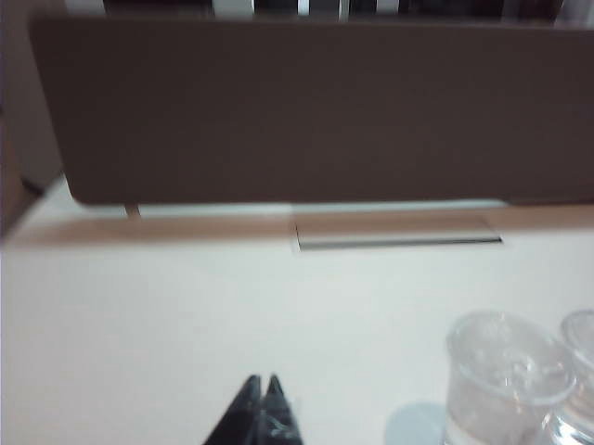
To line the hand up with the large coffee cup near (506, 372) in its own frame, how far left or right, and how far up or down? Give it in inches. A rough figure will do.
It's 6 inches right and 7 inches down in the gripper's frame.
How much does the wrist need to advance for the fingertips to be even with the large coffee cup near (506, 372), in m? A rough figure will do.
About 0.16 meters.
